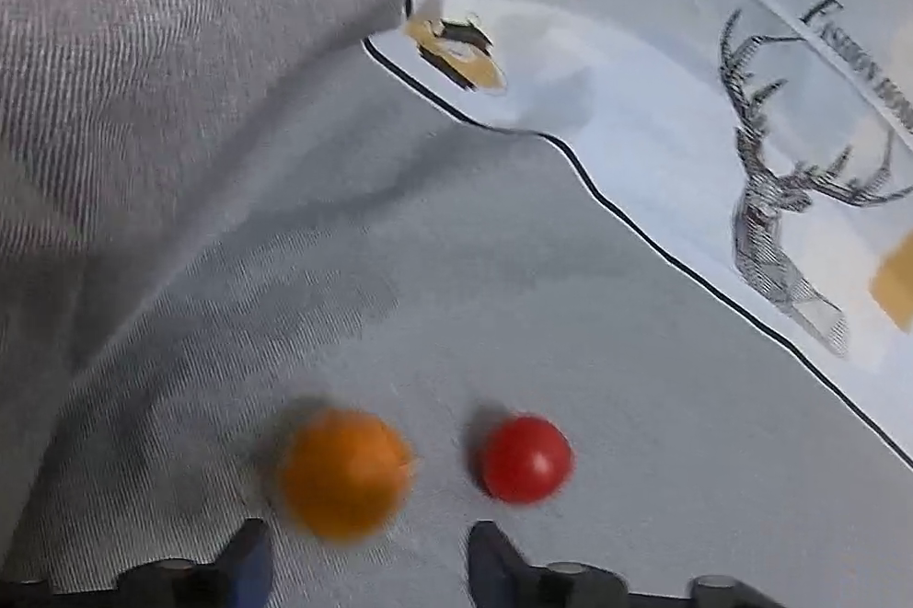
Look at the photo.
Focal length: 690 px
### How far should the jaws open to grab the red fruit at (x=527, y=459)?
about 1.3 inches

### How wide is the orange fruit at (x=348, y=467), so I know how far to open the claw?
about 1.5 inches

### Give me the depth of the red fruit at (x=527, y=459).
about 9.0 inches

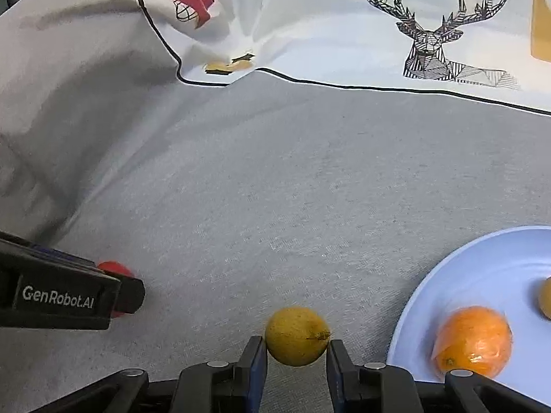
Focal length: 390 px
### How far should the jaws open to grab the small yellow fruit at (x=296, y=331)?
about 0.9 inches

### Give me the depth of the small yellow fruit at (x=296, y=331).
about 5.7 inches

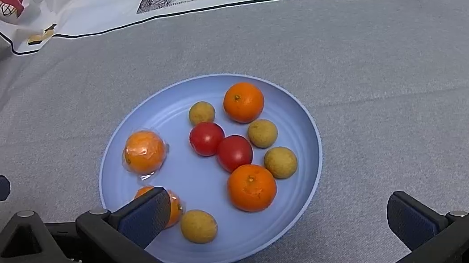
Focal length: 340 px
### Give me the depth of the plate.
about 11.4 inches

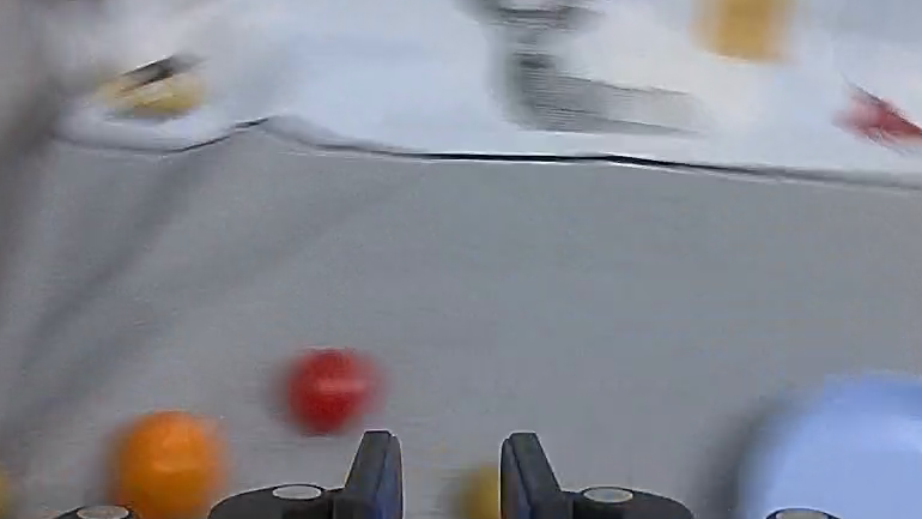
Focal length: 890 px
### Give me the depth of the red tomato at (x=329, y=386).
about 13.1 inches

